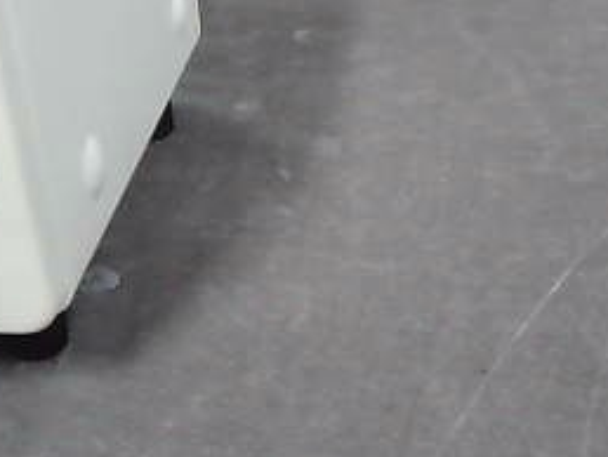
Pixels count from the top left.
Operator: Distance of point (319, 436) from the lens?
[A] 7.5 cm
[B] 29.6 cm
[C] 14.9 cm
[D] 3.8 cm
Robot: B
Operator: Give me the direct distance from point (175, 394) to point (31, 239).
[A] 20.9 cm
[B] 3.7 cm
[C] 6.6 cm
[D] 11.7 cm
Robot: C
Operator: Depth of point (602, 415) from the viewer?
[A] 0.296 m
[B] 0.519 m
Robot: A
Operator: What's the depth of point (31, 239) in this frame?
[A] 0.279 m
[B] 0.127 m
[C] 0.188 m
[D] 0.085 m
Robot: A
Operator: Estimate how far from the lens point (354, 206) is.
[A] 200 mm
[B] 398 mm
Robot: B
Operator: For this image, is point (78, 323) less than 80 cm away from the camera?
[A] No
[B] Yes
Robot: B
